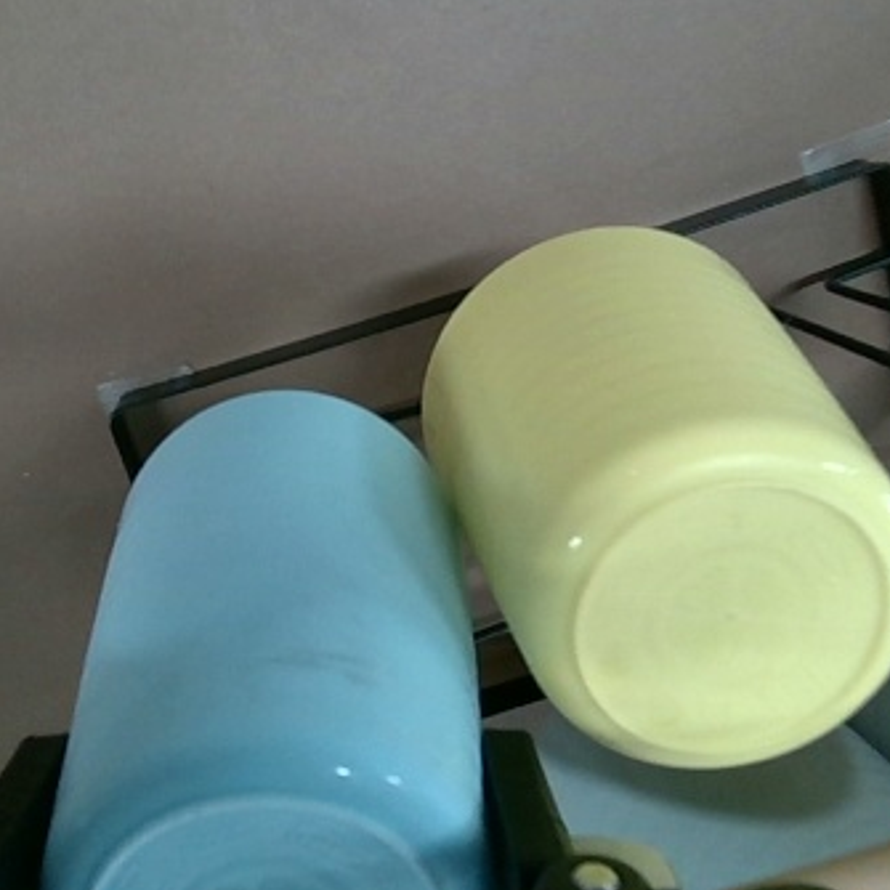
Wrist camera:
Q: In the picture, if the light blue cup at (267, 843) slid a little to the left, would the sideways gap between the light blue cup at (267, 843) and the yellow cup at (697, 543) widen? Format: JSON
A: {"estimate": "yes"}
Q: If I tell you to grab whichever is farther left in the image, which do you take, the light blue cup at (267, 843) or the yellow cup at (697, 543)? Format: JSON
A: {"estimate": "the light blue cup"}
